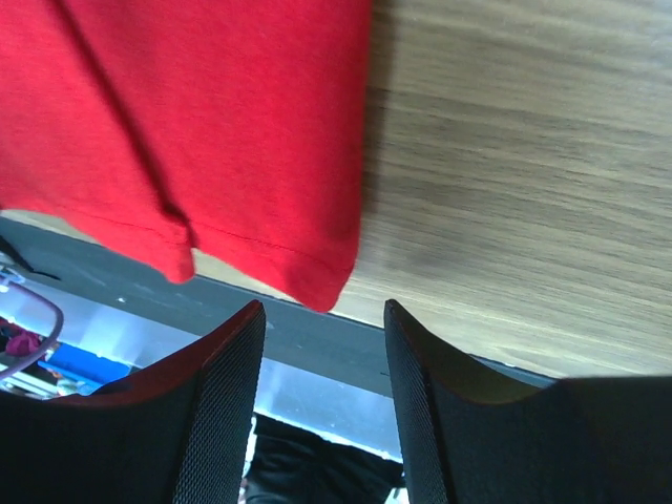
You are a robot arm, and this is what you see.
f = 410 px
gripper approach offset of the red cloth near (173, 126): 0.9 inches
the red cloth near (173, 126) lateral offset from jaws: 1.6 inches to the left
